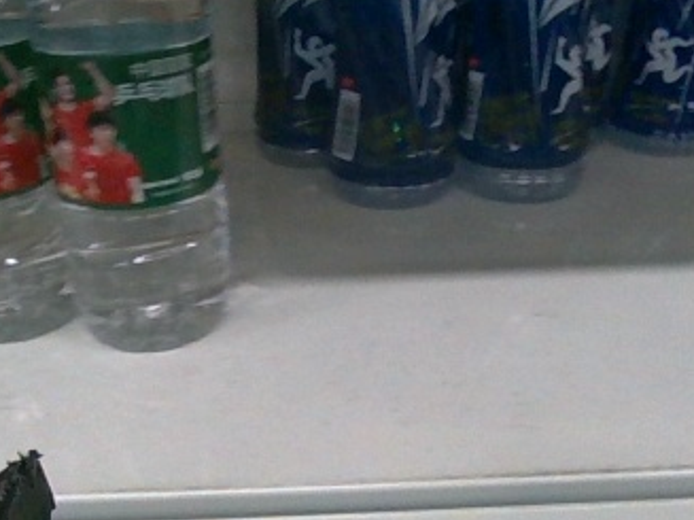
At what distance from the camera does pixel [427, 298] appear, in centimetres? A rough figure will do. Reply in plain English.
The camera sees pixel [427, 298] at a depth of 38 cm.
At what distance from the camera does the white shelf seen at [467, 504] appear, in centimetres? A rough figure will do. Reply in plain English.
The camera sees the white shelf seen at [467, 504] at a depth of 27 cm.
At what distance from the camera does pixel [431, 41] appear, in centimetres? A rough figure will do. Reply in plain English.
The camera sees pixel [431, 41] at a depth of 43 cm.
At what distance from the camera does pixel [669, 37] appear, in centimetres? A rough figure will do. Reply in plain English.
The camera sees pixel [669, 37] at a depth of 49 cm.
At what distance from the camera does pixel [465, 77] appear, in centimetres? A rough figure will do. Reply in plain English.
The camera sees pixel [465, 77] at a depth of 45 cm.
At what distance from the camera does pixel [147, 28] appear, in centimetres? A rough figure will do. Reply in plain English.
The camera sees pixel [147, 28] at a depth of 28 cm.
